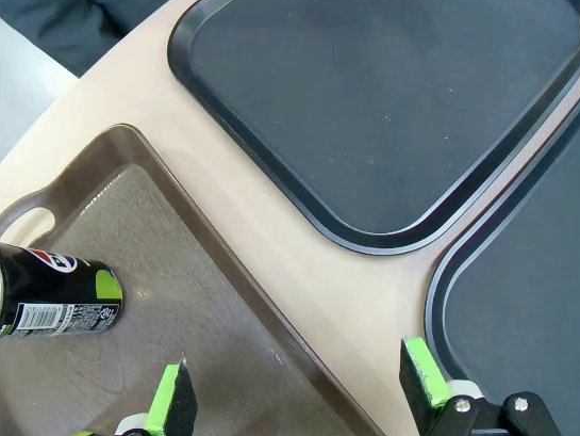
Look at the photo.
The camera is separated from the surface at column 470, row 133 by 10 in.
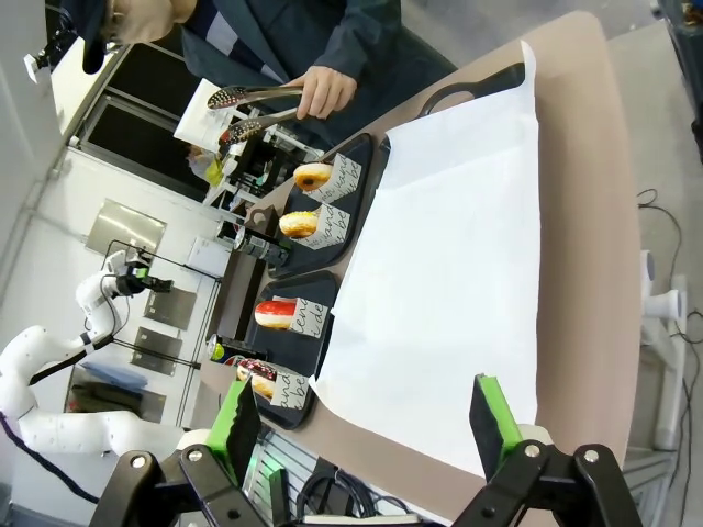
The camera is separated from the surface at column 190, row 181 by 162 in.
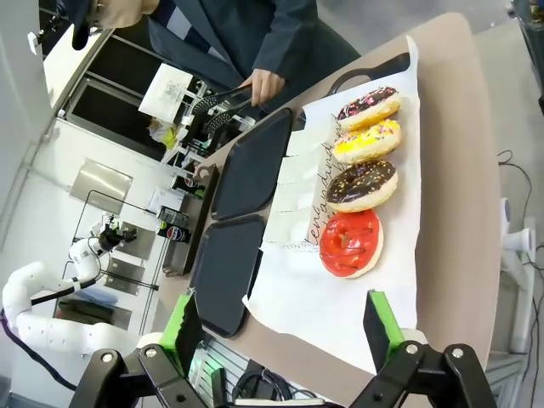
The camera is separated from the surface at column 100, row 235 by 43 in.
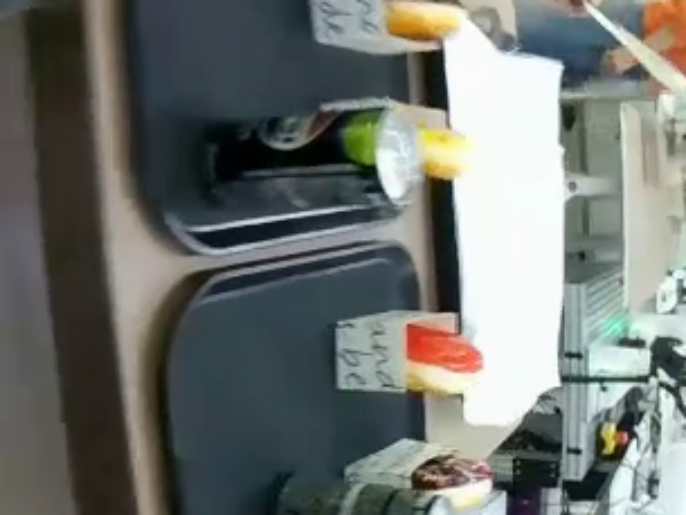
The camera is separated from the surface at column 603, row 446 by 101 in.
